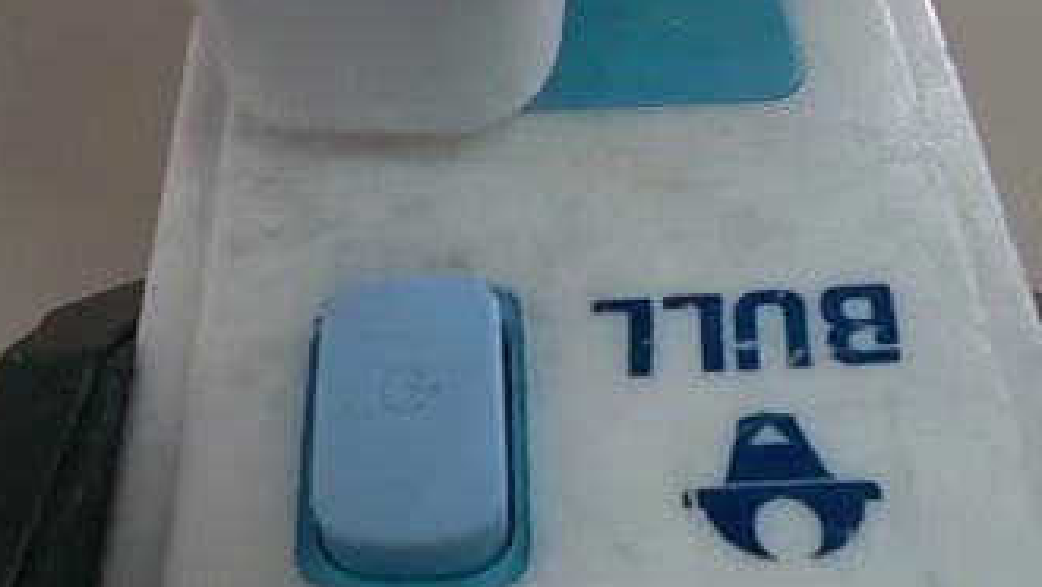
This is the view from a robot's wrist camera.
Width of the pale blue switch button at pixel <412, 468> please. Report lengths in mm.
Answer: It's about 12 millimetres across.
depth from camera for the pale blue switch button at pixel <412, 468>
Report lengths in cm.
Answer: It's 7.2 centimetres away.
